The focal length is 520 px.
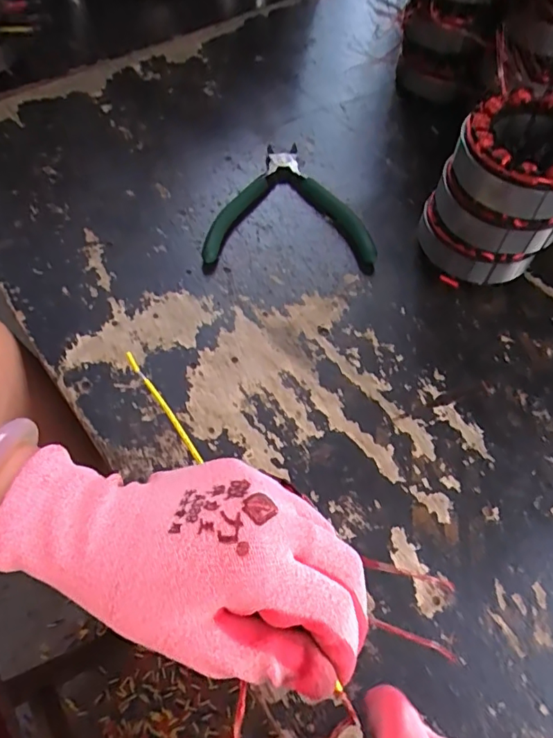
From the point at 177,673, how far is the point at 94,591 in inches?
25.63

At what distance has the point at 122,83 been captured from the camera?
516 mm

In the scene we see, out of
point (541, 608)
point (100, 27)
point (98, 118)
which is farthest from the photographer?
point (100, 27)

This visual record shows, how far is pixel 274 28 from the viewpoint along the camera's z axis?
56.6 centimetres

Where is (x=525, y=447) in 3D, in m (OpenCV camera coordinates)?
(0.156, 0.049, 0.323)

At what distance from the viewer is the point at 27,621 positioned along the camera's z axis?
0.77m

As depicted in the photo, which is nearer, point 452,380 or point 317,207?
point 452,380

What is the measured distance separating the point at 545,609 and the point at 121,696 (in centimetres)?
66.4

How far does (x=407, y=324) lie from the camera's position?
0.37m

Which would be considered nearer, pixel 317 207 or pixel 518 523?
pixel 518 523

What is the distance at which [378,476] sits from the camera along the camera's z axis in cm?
31.0

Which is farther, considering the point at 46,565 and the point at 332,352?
the point at 332,352

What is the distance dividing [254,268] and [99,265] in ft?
0.38

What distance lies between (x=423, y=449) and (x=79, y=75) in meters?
0.50

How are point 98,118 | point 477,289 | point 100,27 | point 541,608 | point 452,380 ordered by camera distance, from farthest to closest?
point 100,27 > point 98,118 > point 477,289 > point 452,380 > point 541,608

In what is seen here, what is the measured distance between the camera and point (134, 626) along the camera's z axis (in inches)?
7.71

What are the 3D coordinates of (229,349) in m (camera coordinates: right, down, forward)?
(-0.032, -0.014, 0.354)

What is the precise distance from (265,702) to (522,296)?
12.64 inches

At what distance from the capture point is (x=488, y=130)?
12.32 inches

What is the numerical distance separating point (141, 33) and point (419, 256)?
475 millimetres

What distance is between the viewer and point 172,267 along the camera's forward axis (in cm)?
39.1

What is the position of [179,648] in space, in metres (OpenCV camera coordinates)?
(-0.037, 0.107, 0.197)

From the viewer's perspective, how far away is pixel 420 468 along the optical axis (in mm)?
312
